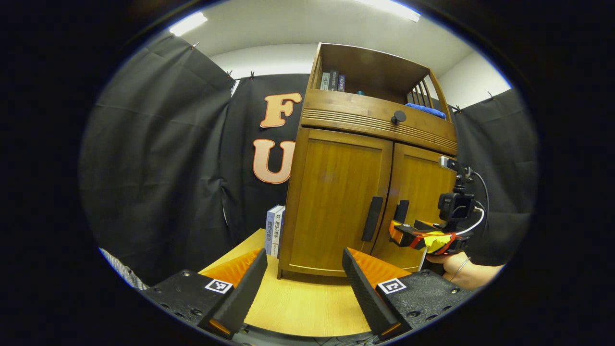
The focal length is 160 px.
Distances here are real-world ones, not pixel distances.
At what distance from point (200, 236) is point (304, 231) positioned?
0.855 metres

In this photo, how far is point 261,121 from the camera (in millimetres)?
1003

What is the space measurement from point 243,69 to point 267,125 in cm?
78.7

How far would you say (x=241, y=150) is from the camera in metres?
1.028

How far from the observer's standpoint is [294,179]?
1.378 ft

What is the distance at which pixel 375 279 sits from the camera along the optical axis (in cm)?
7.7

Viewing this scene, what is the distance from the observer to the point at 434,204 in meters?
0.361

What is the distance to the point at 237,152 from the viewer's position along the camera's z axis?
1.018 metres

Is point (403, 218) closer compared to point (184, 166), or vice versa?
point (403, 218)

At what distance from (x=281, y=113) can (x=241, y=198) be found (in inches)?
29.45

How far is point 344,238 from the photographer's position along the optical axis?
41.2cm

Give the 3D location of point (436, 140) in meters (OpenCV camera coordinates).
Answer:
(0.427, -0.132, 0.363)

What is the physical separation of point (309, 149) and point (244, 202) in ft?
2.767

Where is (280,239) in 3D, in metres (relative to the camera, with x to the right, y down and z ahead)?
(-0.117, 0.321, 0.619)

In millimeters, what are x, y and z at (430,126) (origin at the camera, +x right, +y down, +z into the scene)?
(415, -189, 368)

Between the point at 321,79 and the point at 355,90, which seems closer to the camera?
the point at 321,79

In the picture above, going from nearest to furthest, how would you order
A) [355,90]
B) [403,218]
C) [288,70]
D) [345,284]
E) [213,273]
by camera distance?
[213,273]
[403,218]
[345,284]
[355,90]
[288,70]

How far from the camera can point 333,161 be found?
41.3cm

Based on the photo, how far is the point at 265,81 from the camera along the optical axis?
3.297 ft

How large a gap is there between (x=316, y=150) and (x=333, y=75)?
513 mm

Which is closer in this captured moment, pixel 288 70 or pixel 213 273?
pixel 213 273

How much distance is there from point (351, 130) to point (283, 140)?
25.86 inches

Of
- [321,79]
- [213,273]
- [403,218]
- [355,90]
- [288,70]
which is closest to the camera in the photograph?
[213,273]
